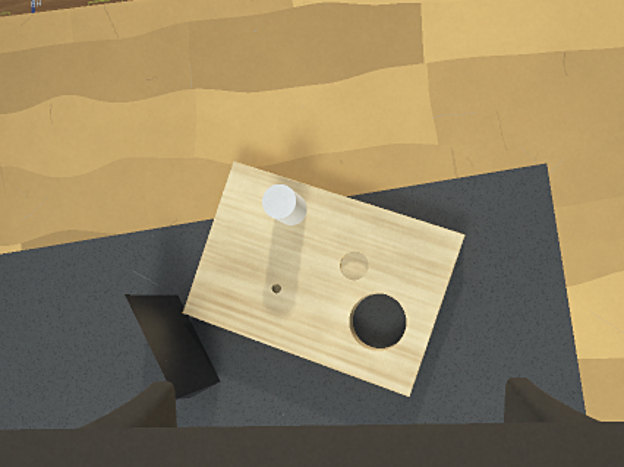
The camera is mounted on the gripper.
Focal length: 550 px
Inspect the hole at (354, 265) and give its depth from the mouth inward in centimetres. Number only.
0.4

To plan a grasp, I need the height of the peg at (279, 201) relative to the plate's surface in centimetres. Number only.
3.2

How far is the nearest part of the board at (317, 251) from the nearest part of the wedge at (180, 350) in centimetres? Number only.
0.4

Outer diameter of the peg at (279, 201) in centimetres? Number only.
2.2

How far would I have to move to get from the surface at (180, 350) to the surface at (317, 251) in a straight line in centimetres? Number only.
11.2

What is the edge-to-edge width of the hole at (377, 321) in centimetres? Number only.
3.8

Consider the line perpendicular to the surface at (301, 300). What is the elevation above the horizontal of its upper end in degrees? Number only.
90

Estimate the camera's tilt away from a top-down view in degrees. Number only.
14

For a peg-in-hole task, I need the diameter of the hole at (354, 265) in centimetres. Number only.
1.9

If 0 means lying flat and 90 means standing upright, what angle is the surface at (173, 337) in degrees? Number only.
90

